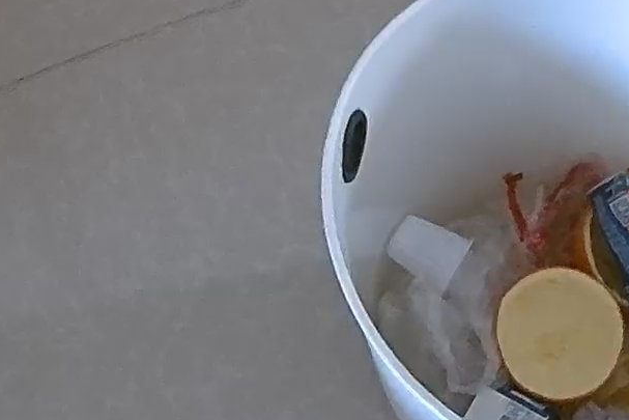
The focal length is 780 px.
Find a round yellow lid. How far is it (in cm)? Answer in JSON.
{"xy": [559, 318], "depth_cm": 39.6}
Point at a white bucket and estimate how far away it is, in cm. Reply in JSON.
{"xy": [530, 65], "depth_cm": 37.7}
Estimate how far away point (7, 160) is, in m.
0.566
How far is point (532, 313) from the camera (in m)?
0.399
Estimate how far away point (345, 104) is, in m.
0.289
